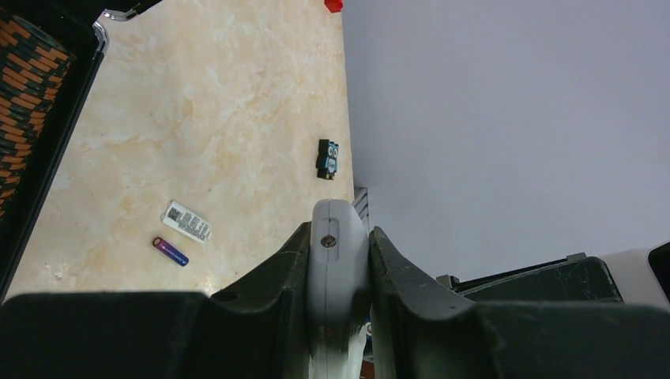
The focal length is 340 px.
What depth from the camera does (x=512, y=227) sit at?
0.744 metres

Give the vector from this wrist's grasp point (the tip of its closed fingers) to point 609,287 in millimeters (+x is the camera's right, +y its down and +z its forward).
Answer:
(128, 28, 11)

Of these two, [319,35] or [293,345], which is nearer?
[293,345]

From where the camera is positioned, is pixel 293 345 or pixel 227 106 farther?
pixel 227 106

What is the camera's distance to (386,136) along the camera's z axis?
78.1cm

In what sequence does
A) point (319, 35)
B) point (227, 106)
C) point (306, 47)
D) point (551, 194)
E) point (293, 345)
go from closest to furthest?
point (293, 345) < point (227, 106) < point (306, 47) < point (319, 35) < point (551, 194)

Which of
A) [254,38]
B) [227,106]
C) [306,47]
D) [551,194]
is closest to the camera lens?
[227,106]

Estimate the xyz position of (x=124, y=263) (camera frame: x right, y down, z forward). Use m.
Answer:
(-0.188, 0.064, 0.294)

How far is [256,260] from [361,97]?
18.04 inches

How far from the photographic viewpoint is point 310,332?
105 millimetres

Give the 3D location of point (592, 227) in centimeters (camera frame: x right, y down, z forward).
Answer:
(50.7, 7.7, 68.1)

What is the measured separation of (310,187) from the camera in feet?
1.967

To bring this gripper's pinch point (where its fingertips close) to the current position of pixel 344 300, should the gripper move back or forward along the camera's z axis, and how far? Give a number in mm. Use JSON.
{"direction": "back", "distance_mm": 48}

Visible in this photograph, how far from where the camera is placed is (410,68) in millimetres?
705

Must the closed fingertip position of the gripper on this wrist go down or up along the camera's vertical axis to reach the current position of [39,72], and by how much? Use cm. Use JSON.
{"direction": "up", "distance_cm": 8.7}

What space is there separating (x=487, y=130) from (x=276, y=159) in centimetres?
44.3

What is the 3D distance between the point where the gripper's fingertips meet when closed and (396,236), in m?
0.743

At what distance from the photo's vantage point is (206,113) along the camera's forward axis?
36.8 centimetres

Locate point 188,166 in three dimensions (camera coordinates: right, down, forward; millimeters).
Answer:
(-157, -24, 351)

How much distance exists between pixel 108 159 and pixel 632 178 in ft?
2.648

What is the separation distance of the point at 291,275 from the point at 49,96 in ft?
0.698

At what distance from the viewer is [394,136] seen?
0.774 meters

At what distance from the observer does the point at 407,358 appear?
2.38 inches

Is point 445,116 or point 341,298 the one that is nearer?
point 341,298

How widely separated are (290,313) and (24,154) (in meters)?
0.215

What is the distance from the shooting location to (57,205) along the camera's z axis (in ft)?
0.801

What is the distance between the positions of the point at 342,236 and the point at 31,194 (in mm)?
207
